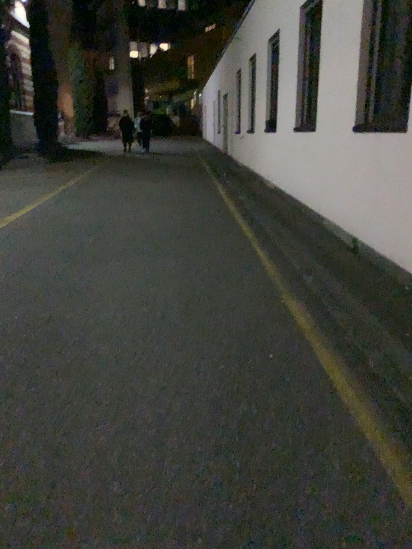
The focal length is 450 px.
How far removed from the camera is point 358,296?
3676 millimetres

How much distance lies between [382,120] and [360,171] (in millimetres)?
559

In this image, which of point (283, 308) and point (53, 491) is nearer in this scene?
point (53, 491)

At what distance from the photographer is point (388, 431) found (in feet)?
7.05

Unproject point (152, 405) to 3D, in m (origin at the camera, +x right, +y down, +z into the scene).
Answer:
(-0.27, 0.69, 2.30)

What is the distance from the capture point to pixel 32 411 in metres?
2.24

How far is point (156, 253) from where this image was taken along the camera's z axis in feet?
15.9

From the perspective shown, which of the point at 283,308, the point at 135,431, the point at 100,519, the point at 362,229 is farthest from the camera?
the point at 362,229

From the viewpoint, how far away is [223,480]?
6.01 feet

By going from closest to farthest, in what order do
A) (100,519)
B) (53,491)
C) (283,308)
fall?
(100,519) → (53,491) → (283,308)

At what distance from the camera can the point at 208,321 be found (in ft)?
10.8

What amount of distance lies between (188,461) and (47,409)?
2.62 ft

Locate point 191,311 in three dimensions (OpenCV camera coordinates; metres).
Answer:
(-0.11, 0.32, 3.46)

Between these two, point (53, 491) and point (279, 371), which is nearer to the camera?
point (53, 491)

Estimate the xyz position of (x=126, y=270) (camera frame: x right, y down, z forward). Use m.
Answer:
(-0.75, 0.02, 4.31)

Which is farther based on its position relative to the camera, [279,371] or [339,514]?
[279,371]

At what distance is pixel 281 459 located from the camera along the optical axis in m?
1.95

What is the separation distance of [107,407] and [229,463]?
0.70 metres

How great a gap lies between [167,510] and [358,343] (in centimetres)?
178

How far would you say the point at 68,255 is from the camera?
15.4ft

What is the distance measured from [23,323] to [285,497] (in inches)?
87.3

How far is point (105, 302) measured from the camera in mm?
3580

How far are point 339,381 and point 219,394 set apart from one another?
69cm
